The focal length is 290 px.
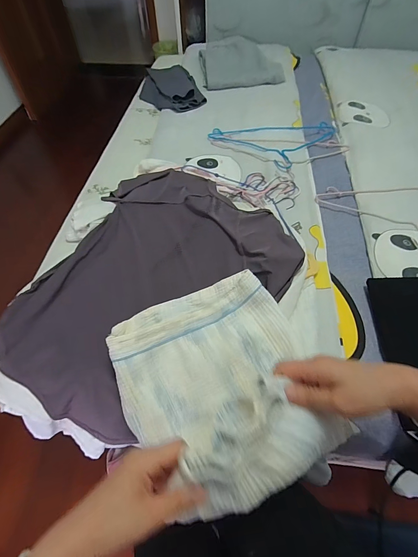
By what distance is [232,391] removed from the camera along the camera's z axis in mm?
439

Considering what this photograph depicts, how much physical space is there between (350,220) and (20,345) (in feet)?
2.363

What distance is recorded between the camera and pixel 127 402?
41.6 centimetres

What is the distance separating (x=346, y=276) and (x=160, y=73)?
1.023 meters

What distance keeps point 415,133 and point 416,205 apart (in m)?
0.338

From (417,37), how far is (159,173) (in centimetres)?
175.6

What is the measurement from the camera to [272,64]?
3.362 feet

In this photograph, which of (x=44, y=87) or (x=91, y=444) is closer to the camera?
(x=91, y=444)

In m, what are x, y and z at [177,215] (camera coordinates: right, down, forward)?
(-0.067, -0.132, 0.612)

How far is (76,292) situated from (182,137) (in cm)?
55.5

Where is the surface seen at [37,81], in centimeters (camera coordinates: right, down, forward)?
(-119.6, -137.8, 201.9)

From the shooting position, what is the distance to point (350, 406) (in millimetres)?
279

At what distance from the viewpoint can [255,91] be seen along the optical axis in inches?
37.26

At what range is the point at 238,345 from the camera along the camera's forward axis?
0.456 meters

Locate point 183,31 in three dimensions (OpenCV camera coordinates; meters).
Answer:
(-0.147, -1.425, 1.667)

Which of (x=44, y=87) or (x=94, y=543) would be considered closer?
(x=94, y=543)

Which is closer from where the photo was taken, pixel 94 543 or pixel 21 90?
pixel 94 543

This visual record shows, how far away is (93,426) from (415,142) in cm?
105.1

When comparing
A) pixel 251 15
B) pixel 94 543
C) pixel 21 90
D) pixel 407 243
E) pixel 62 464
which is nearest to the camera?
pixel 94 543

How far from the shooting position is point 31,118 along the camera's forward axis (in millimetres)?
2092

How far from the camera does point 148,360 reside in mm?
439

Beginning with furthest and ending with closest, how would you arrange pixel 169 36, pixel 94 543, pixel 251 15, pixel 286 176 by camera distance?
pixel 169 36 → pixel 251 15 → pixel 286 176 → pixel 94 543

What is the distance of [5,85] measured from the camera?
1905mm
